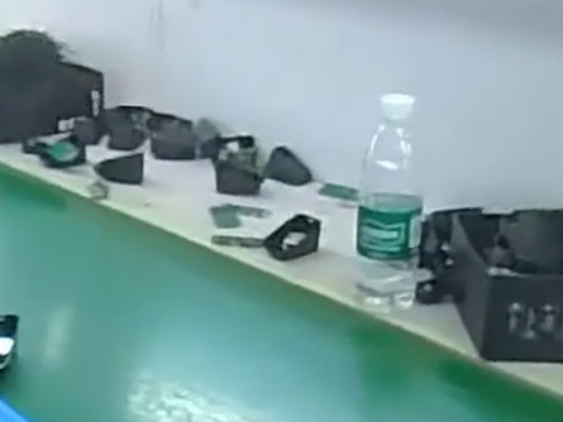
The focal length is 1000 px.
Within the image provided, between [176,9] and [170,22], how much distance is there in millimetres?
24

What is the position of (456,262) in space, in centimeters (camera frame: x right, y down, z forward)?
(19.0, 5.6, 108.1)

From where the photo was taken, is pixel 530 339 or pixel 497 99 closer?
pixel 530 339

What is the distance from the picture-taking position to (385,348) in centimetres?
108.6

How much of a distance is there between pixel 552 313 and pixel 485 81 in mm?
532

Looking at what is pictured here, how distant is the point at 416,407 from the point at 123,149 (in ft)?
2.186

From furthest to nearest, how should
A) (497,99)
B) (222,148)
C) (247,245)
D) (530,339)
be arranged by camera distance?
(222,148) > (497,99) > (247,245) > (530,339)

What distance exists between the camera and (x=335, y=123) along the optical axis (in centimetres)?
158.2

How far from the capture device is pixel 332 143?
1.587 m

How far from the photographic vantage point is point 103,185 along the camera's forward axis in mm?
1414

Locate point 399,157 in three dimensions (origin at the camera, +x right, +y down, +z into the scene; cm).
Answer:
(11.9, -5.4, 101.1)

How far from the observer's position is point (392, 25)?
149.5cm

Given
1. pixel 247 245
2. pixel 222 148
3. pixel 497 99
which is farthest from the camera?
pixel 222 148

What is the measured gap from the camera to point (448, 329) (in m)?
1.058

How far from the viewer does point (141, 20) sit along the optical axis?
65.45 inches

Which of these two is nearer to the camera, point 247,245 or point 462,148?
point 247,245

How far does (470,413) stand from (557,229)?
0.219 m

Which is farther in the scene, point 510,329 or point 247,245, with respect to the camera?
point 247,245

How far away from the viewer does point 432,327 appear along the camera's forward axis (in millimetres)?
1068

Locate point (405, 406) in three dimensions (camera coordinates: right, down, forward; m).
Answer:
(0.141, 0.222, 1.115)

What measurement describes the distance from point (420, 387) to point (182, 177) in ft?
1.733

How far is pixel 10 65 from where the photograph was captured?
1.604m

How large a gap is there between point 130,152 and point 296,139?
27.3 centimetres
